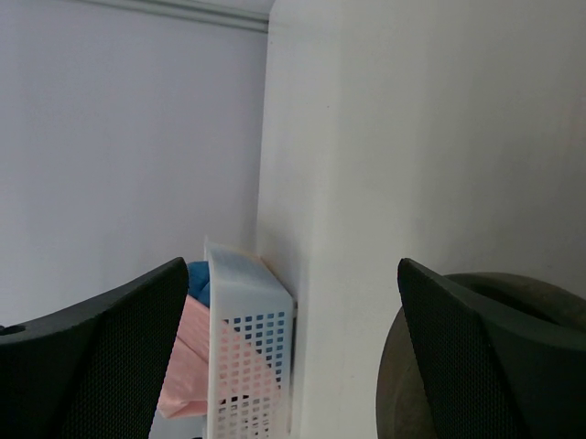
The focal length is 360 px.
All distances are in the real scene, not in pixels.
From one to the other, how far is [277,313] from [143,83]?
1.820 ft

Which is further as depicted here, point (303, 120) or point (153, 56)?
point (153, 56)

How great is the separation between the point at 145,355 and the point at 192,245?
702mm

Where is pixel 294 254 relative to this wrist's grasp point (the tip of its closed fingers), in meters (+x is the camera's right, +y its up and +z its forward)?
(-0.002, -0.026, 0.317)

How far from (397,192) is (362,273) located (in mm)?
76

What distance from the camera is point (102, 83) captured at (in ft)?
2.254

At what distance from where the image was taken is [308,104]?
0.433 meters

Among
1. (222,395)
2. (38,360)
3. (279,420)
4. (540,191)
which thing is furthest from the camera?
(279,420)

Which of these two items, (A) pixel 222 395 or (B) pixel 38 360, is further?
(A) pixel 222 395

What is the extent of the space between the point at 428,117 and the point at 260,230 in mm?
532

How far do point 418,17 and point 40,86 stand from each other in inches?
28.36

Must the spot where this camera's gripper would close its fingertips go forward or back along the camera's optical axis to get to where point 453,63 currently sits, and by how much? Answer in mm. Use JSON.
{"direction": "forward", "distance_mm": 37}

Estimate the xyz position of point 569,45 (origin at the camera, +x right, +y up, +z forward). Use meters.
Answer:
(0.098, 0.064, 0.128)

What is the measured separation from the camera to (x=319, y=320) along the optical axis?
1.213 ft

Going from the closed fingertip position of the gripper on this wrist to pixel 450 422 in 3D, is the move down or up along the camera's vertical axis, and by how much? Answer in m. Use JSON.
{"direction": "down", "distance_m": 0.040}

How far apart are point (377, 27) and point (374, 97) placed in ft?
0.172

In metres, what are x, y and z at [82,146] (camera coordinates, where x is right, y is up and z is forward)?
(-0.420, 0.148, 0.696)

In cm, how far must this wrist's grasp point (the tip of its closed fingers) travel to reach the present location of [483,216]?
9.0

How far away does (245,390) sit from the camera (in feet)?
1.338

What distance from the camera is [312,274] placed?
1.294 ft

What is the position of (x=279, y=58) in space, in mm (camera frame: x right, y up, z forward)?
(-30, 278, 604)

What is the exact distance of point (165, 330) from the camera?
12.3 centimetres

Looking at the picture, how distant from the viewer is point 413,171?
219mm

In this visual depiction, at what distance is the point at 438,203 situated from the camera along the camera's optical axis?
0.196m

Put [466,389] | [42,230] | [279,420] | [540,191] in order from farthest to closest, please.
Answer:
[42,230], [279,420], [540,191], [466,389]

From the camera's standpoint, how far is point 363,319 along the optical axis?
0.277m
